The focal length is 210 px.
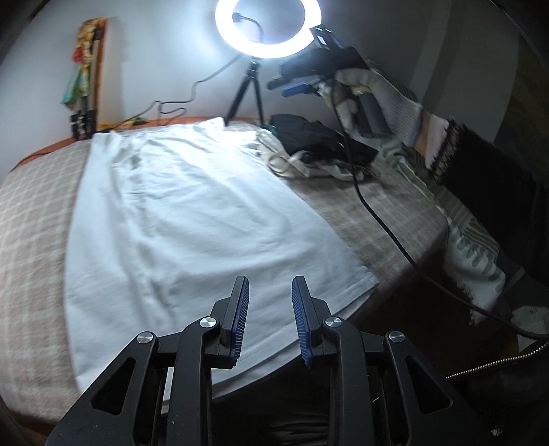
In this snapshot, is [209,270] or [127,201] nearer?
[209,270]

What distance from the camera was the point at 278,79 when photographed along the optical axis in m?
0.29

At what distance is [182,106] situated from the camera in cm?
49.9

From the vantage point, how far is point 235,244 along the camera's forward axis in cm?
22.4

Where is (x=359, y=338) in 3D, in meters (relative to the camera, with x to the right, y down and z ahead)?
(0.033, 0.040, 0.065)

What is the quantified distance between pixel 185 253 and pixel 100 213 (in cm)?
13.3

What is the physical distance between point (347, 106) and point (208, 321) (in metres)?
0.29

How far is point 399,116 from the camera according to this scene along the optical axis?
0.20 metres

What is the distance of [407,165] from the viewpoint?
0.63 meters

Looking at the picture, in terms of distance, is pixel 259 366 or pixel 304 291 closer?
pixel 304 291

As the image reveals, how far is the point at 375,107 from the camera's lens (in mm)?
218

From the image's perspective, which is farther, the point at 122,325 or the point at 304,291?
the point at 122,325

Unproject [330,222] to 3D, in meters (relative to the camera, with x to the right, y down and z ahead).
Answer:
(0.088, -0.010, 0.301)

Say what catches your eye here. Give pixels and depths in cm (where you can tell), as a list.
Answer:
- white T-shirt [192,205]: 24.9 cm
- cable [383,224]

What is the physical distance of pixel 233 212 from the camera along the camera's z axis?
10.14 inches

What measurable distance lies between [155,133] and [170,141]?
2.70 inches

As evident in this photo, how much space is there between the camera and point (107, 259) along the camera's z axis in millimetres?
164

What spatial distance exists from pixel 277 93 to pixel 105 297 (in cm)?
73.6
